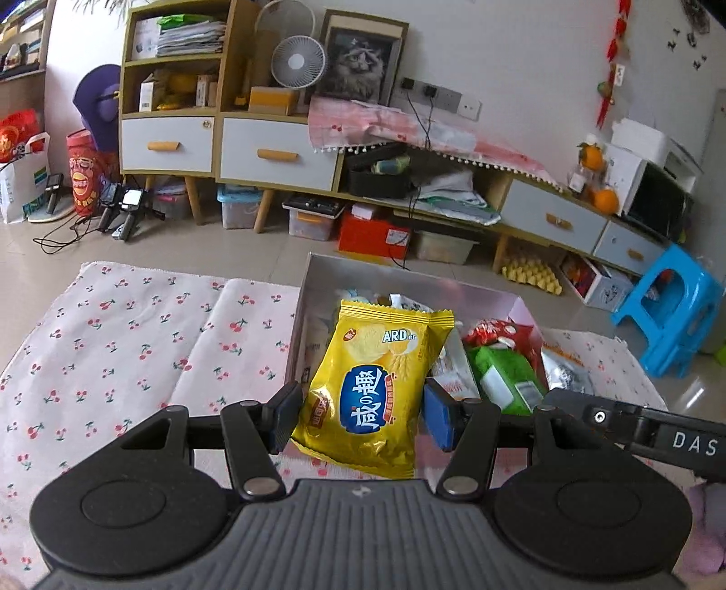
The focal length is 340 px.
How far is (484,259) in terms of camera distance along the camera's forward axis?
1274 millimetres

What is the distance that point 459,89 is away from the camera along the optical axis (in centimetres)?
101.7

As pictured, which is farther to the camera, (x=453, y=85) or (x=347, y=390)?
(x=453, y=85)

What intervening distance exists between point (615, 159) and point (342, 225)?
1.133 m

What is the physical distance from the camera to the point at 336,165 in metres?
0.942

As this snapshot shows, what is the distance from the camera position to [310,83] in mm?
877

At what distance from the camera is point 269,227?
3.750 ft

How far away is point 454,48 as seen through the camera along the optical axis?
0.914 meters

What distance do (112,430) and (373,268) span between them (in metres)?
0.286

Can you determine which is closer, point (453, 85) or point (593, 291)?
point (453, 85)

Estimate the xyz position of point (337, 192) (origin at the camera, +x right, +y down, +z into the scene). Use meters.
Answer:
(-0.071, -0.358, 1.000)

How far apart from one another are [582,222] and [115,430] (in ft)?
4.506

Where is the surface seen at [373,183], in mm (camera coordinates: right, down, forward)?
(38, -375, 965)

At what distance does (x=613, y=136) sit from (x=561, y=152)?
275mm

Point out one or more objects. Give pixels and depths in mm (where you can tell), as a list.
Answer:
- yellow chip bag [375, 386]: 147 mm
- pink box [313, 282]
- blue plastic stool [672, 309]
- red box [372, 234]: 1084 mm

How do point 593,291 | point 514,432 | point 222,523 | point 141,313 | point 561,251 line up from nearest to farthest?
point 222,523, point 514,432, point 141,313, point 593,291, point 561,251

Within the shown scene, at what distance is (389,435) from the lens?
0.439ft

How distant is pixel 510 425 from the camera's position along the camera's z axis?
0.302ft
